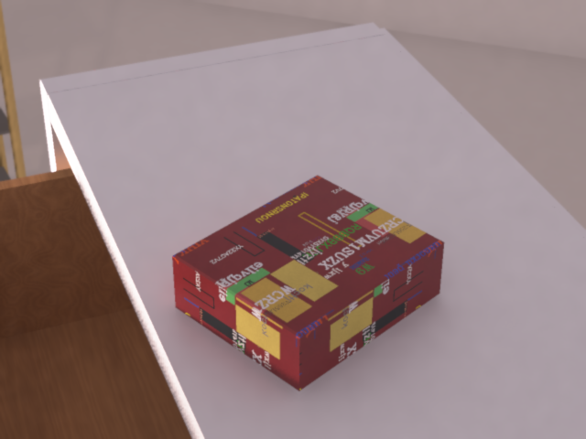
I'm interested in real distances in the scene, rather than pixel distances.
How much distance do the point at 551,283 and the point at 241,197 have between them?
0.150 meters

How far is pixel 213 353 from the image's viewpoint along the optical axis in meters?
0.492

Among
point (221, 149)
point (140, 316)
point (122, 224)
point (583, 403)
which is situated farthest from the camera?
point (221, 149)

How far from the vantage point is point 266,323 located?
1.541 feet

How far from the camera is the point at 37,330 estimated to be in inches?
28.50

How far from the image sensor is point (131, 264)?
540mm

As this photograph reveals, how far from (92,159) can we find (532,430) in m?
0.264

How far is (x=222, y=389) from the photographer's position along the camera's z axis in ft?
1.559

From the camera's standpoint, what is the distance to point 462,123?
0.640 metres

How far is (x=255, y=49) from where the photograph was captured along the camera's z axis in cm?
70.5

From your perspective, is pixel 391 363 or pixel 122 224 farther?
pixel 122 224

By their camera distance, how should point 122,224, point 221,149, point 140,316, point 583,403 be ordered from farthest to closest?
1. point 221,149
2. point 122,224
3. point 140,316
4. point 583,403

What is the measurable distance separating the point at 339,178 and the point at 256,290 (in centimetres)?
13.1

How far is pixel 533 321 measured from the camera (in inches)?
20.04

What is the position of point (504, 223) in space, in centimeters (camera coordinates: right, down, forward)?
(9.7, 0.2, 56.6)

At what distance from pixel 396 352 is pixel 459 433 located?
1.95 inches

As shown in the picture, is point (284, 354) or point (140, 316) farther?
point (140, 316)

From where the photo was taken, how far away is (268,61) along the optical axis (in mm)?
694

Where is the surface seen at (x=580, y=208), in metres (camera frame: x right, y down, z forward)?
(0.762, -0.028, 3.281)

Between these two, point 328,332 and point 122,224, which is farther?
point 122,224

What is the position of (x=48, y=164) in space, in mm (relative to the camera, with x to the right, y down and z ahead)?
(-682, -154, 3455)

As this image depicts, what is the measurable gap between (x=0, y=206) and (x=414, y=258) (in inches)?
10.62

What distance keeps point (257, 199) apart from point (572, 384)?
177 mm
